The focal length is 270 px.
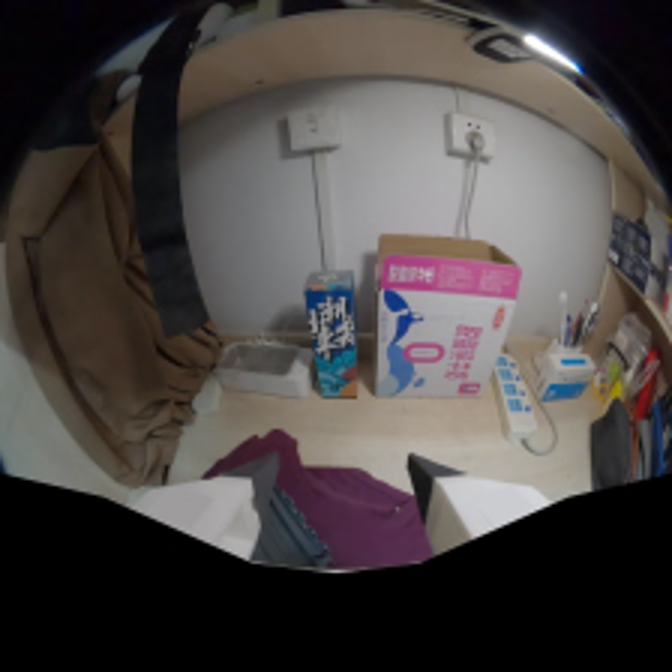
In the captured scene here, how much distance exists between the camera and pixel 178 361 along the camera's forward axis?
0.416 m

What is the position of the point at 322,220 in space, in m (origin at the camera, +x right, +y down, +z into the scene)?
(-0.027, -0.233, 0.484)

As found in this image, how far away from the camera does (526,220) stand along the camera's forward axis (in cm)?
39.9

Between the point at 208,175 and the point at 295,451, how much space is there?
1.944 ft

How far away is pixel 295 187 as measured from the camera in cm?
45.4

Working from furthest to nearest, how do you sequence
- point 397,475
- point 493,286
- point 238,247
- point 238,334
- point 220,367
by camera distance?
point 238,334, point 238,247, point 220,367, point 397,475, point 493,286

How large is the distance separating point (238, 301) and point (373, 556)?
0.618 meters

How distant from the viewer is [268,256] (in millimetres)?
551

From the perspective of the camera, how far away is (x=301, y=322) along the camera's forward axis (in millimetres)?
646

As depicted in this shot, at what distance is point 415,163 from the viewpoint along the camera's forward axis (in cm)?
39.4

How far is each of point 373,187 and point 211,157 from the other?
1.185 ft

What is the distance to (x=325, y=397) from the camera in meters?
0.507

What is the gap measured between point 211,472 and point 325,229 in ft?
1.630

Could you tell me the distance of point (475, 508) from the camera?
0.067 m

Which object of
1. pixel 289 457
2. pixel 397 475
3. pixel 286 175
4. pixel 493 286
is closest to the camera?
pixel 493 286

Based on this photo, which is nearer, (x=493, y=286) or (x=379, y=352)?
(x=493, y=286)

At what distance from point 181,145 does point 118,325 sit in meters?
0.455

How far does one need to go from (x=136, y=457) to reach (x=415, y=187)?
0.705 m

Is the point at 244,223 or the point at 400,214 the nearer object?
the point at 400,214

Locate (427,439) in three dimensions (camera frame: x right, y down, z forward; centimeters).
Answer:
(15.7, 17.5, 40.8)

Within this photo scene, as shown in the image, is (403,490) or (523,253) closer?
(403,490)

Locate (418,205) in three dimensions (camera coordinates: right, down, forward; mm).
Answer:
(159, -256, 443)

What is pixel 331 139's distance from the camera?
1.206ft
